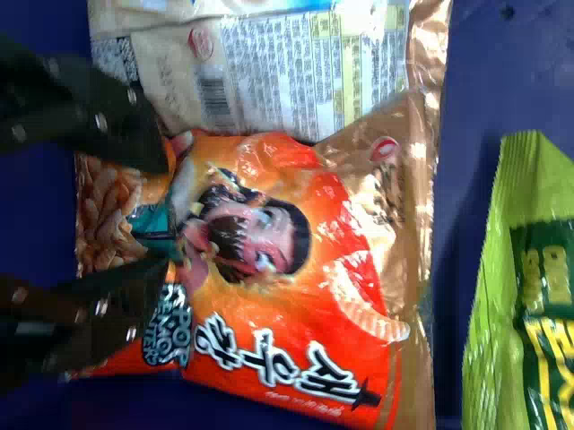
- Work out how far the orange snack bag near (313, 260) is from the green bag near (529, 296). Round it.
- It's about 10 cm.
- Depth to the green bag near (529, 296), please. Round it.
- Around 16 cm.
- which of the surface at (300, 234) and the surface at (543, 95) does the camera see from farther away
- It's the surface at (543, 95).
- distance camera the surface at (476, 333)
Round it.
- I'd say 18 cm.
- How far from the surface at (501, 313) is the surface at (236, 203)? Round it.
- Approximately 14 cm.
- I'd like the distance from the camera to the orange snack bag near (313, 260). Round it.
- I'd estimate 16 cm.
